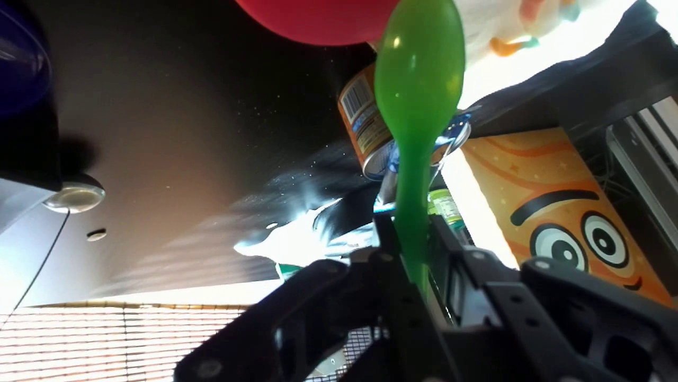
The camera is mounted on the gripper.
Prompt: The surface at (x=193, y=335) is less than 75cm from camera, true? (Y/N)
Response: N

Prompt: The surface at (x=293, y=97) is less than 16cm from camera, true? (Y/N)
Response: N

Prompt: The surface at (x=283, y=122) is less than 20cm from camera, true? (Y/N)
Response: N

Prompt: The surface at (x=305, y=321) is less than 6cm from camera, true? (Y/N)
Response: N

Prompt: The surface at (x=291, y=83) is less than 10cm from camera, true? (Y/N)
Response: N

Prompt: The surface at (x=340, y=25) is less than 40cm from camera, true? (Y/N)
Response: Y

